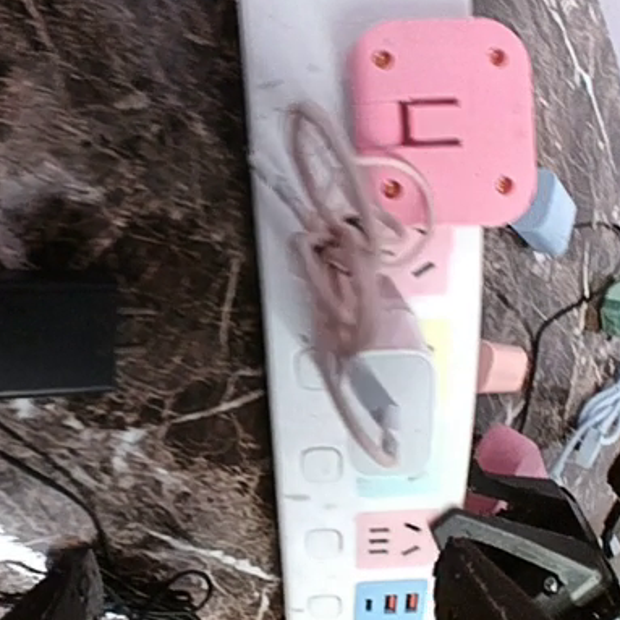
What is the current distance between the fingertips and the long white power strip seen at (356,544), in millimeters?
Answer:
I estimate 143 mm.
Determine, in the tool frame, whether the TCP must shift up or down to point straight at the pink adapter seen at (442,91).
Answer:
In the gripper's own frame, the vertical direction toward the pink adapter seen at (442,91) is up.
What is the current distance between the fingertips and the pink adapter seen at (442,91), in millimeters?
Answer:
I estimate 136 mm.
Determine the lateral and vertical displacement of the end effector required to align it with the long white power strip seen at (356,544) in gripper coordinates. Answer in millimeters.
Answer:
Move the gripper 39 mm right and 104 mm down.
